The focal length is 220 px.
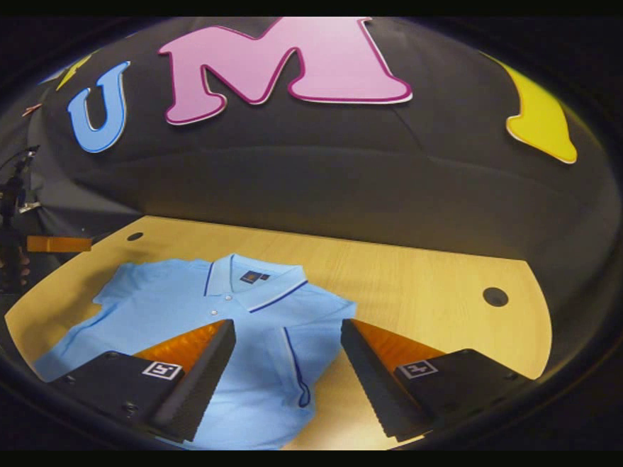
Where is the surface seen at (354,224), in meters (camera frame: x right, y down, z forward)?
(0.088, -0.022, 0.430)

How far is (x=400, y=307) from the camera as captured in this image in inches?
12.18

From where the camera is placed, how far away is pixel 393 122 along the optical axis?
24.4cm

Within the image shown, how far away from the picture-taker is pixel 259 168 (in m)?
0.356

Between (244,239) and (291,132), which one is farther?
(244,239)

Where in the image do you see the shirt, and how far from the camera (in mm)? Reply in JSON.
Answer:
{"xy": [172, 307], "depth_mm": 289}

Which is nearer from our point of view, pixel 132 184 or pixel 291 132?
pixel 291 132

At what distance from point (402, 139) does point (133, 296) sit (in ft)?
1.851

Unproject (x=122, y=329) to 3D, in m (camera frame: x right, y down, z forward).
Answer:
(-0.318, 0.184, 0.211)

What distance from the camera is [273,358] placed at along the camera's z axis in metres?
0.229

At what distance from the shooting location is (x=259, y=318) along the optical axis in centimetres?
28.9

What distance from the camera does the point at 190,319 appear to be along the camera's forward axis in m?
0.274

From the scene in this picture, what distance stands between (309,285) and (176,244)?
1.150 ft

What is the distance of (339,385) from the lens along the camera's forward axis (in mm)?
194

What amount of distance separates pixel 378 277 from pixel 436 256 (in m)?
0.183

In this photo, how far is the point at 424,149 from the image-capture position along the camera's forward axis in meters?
0.264

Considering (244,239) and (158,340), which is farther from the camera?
(244,239)

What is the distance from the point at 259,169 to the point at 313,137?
12.1 centimetres

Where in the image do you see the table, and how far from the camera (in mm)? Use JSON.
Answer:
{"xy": [412, 279], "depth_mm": 369}
